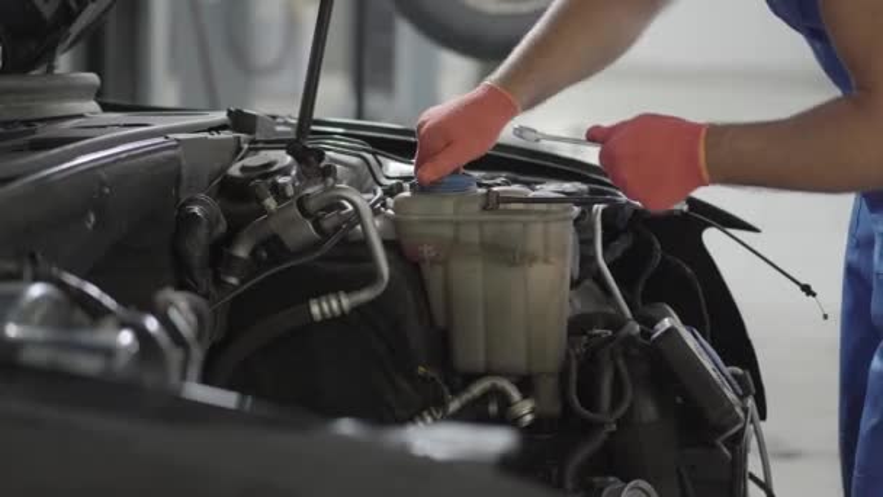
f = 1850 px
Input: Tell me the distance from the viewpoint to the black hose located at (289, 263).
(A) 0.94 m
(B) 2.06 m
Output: B
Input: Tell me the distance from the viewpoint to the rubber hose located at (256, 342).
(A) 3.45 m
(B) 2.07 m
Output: B
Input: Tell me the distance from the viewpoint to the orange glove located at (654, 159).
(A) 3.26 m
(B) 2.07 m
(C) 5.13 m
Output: B
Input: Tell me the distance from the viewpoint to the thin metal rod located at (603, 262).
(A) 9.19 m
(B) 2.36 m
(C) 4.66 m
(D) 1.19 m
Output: B
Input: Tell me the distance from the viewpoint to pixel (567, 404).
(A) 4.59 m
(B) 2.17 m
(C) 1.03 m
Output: B
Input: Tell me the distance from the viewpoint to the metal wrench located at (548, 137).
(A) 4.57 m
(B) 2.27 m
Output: B
